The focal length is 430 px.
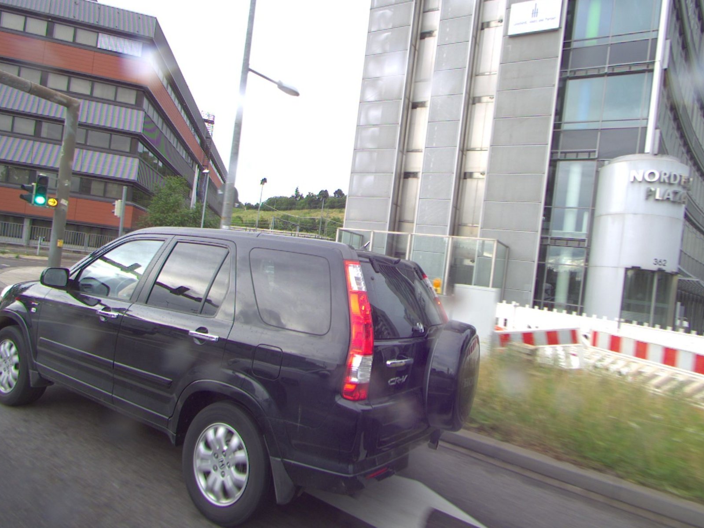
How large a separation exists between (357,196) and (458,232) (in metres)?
5.24

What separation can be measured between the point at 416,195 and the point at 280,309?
65.0 feet

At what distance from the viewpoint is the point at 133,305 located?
3369 millimetres

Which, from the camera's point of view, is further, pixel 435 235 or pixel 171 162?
pixel 171 162

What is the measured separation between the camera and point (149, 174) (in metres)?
42.0

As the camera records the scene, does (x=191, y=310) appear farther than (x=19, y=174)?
No

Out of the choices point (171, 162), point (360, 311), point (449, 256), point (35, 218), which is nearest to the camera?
point (360, 311)

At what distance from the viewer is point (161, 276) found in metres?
3.12

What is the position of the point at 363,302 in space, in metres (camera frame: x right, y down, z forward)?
(0.06, 0.20, 2.37)

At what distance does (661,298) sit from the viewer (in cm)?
1680

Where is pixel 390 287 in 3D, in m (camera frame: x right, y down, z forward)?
(0.22, 0.13, 2.46)

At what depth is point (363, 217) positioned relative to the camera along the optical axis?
21513 mm

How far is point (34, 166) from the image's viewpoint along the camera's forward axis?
1456 inches

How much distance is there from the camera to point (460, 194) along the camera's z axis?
2004 centimetres

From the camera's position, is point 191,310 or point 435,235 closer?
point 191,310

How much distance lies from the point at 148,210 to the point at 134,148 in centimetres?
583

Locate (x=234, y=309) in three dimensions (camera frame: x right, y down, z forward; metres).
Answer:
(-0.80, 0.31, 3.00)

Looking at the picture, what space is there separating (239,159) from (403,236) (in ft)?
45.9

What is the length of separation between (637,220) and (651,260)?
4.84 ft

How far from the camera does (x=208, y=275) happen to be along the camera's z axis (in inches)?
124

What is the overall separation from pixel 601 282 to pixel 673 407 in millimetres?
12939

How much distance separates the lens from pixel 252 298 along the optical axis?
8.65 feet

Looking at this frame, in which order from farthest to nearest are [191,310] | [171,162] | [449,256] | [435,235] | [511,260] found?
[171,162] → [435,235] → [511,260] → [449,256] → [191,310]
